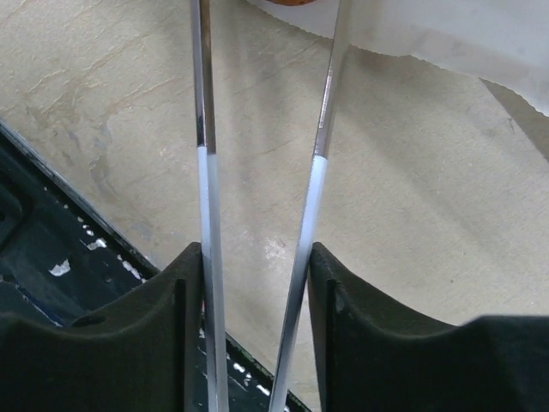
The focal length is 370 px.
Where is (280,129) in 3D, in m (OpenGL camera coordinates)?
(0.003, 0.038, -0.186)

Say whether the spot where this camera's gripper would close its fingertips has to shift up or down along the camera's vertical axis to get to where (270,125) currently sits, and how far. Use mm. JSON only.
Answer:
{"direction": "up", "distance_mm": 58}

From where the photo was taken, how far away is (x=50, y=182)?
201mm

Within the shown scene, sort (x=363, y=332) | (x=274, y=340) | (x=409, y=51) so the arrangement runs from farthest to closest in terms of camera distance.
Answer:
1. (x=274, y=340)
2. (x=409, y=51)
3. (x=363, y=332)

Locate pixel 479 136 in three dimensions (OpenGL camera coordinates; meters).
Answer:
(0.098, 0.033, -0.180)

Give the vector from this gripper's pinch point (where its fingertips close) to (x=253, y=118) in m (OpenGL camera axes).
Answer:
(-0.004, 0.062, -0.037)

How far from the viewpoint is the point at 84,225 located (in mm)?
204

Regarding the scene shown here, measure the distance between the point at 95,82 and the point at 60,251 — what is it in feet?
0.318

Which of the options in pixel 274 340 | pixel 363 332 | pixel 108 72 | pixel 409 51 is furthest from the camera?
pixel 274 340

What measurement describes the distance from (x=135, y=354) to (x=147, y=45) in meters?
0.171

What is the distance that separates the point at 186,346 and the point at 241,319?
135mm

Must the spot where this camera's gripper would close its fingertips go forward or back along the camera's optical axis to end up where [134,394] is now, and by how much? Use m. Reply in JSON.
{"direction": "back", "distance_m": 0.092}

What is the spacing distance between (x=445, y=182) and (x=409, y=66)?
0.193 ft

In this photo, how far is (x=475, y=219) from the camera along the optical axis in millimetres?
190

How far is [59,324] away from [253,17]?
0.668 feet

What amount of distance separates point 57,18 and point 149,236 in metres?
0.120

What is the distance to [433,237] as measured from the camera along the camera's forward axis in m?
0.194

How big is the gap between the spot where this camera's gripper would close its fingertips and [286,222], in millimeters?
51

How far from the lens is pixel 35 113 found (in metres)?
0.193

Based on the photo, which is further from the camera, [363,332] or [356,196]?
[356,196]

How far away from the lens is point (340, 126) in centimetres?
18.4

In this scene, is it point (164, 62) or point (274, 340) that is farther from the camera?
point (274, 340)

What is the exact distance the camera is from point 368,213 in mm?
193

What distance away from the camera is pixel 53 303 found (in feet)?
0.706

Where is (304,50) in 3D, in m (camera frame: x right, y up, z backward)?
(0.014, 0.074, -0.176)

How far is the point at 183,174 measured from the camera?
0.641 ft

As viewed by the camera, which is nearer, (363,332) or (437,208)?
(363,332)
